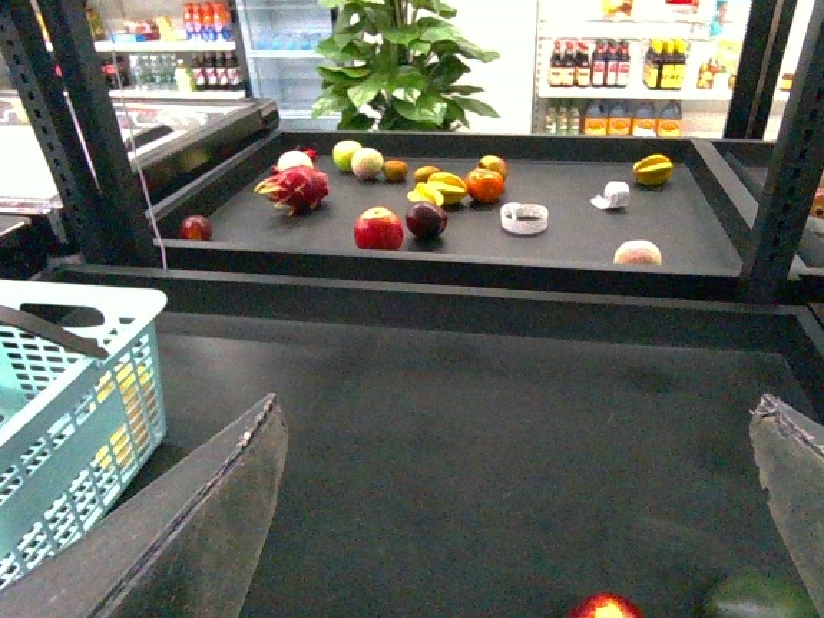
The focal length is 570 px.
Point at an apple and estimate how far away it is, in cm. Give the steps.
Pixel: (377, 230)
Edge pixels: (354, 227), (401, 227)
Size in pixels = 401 − 354 = 47 px
Physical size ≈ 8.9 cm
Distance from the camera = focal length × physical size / size in pixels = 570 × 8.9 / 47 = 107.9 cm
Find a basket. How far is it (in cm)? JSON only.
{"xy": [75, 475], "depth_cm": 52.0}
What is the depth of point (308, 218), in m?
1.237
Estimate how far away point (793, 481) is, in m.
0.086
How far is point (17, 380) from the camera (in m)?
0.622
